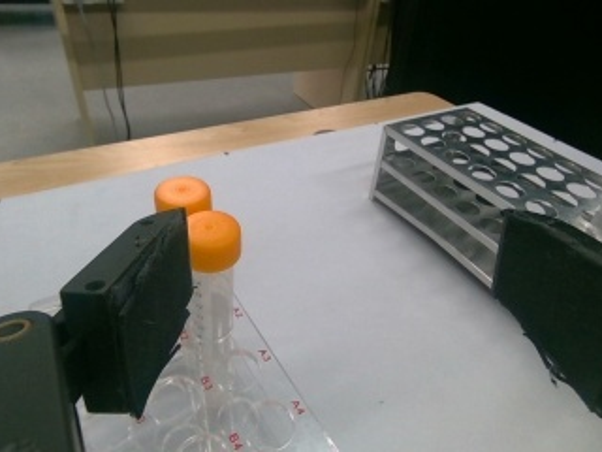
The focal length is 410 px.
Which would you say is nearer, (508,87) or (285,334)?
(285,334)

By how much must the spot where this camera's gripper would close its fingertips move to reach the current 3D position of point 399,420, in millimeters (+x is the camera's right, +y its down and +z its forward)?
(42, 101, 103)

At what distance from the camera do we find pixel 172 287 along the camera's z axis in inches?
3.26

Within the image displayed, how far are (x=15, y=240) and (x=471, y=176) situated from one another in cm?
32.6

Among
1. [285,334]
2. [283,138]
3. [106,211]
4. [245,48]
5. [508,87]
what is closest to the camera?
[285,334]

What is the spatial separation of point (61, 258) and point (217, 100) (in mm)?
2003

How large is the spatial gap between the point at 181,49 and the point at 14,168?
1161 mm

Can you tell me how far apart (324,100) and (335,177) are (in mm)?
1671

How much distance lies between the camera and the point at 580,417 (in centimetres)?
22.5

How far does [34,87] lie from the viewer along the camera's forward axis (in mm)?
2178

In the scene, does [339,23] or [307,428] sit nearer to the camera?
[307,428]

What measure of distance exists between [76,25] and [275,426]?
1459 mm

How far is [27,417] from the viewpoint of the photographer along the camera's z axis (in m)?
0.046

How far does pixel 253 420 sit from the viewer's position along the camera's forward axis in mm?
140

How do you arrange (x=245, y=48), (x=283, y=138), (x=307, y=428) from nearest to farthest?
1. (x=307, y=428)
2. (x=283, y=138)
3. (x=245, y=48)

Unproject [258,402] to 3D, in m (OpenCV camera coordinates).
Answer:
(-0.015, 0.063, 0.145)

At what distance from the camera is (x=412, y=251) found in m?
0.323

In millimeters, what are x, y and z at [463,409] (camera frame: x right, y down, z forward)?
(89, 101, 223)

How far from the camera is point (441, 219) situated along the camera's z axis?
31.8 centimetres

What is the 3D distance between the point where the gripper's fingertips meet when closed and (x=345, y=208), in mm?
251

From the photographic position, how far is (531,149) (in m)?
0.318

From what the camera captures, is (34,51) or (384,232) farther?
(34,51)

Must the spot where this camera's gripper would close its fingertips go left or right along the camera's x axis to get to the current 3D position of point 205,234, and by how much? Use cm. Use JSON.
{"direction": "left", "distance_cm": 4.1}

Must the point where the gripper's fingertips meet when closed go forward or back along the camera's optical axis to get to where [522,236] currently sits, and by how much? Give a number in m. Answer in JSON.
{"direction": "back", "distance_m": 0.022}

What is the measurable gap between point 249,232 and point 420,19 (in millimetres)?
1259

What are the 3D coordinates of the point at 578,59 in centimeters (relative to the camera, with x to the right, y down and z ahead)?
(64.8, -38.9, 94.6)

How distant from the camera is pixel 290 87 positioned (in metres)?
2.375
